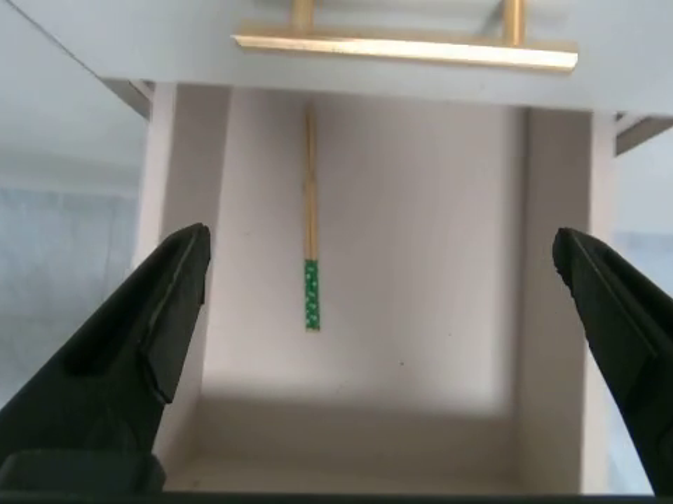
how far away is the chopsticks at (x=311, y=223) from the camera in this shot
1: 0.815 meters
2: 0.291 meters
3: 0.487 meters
3: 0.487 meters
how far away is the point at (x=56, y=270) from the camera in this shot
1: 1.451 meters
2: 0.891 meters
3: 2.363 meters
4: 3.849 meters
2: 0.891 meters
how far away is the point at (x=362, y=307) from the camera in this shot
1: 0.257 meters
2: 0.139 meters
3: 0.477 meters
3: 0.477 meters
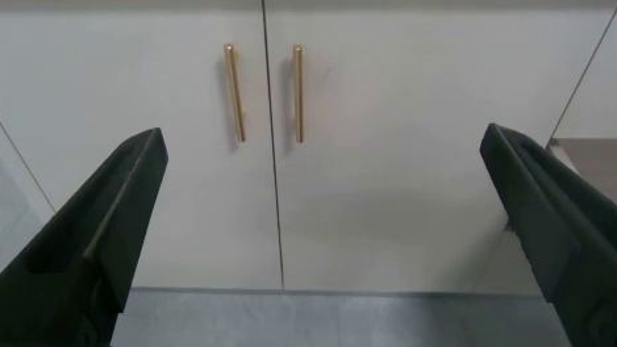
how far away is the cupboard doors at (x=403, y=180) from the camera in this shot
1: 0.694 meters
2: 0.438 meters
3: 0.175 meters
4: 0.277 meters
1: 0.694 meters
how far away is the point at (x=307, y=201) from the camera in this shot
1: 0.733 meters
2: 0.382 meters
1: 0.733 meters
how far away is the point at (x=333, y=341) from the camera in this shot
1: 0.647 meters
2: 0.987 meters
2: 0.987 meters
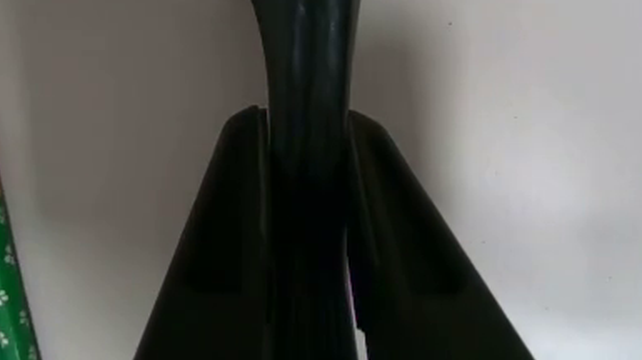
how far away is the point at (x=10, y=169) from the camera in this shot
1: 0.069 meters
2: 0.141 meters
2: 0.141 meters
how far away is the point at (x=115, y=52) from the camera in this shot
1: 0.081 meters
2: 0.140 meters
2: 0.140 meters
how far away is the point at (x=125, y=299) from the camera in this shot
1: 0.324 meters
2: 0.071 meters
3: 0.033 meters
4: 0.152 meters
4: 0.152 meters
